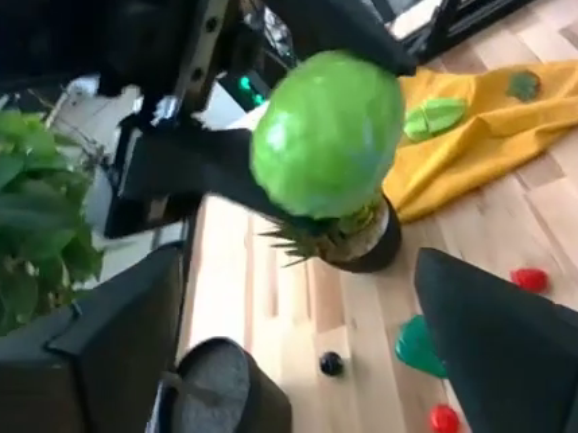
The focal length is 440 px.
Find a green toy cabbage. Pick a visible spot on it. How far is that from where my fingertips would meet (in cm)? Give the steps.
Where the fingertips would meet: at (308, 271), depth ≈ 11.0 cm
Green toy cabbage: at (329, 129), depth ≈ 11.1 cm
Forward = object depth − fingertip depth = 11.1 − 11.0 = 0.1 cm
Right of the fingertips ≈ 0.5 cm
Down from the fingertips ≈ -3.6 cm
Total distance = √(forward² + right² + down²) = √(0.1² + 0.5² + (-3.6)²) = 3.6 cm
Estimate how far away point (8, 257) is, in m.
0.247
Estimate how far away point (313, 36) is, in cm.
12.9
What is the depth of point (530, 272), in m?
0.384
